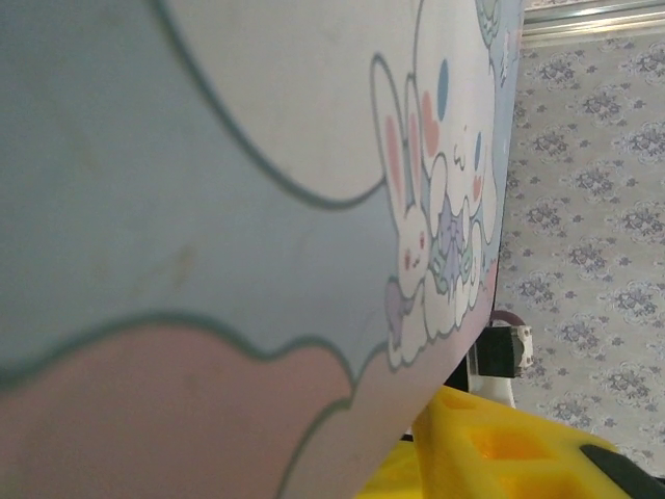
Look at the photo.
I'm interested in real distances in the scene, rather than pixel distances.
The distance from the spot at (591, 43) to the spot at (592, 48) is 0.008 metres.
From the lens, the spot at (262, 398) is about 0.044 metres away.
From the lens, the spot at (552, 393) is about 0.602 metres away.
